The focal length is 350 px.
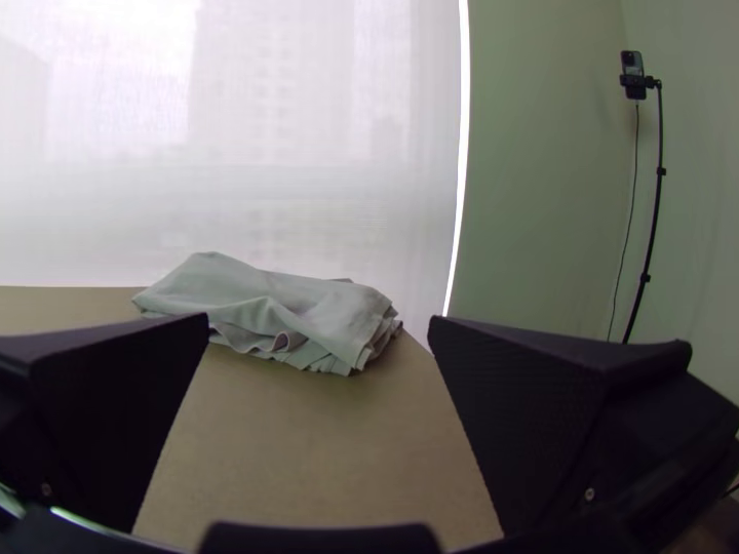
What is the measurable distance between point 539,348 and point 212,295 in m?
0.41

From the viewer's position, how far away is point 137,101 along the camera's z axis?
15.97 inches

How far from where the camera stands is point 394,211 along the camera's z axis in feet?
2.16

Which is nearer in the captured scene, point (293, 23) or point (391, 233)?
point (293, 23)

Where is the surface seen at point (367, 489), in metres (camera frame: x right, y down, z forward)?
(0.004, 0.147, 0.211)

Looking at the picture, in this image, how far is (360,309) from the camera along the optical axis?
372 mm

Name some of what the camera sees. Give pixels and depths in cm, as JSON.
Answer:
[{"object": "shirt", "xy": [271, 308], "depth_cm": 34.6}]

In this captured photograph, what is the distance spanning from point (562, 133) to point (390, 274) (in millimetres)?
649

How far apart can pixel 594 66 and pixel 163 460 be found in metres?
1.39

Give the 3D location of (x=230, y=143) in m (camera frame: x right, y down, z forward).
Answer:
(-0.216, -0.209, 0.495)

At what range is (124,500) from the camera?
53mm

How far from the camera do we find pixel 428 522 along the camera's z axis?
0.608 ft

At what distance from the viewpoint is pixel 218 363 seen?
32.7cm

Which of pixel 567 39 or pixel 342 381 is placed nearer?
pixel 342 381

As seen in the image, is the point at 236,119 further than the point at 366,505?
Yes

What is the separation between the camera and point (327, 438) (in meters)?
0.26

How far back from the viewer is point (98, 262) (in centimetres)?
45.3

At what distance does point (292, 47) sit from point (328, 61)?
6.9 centimetres
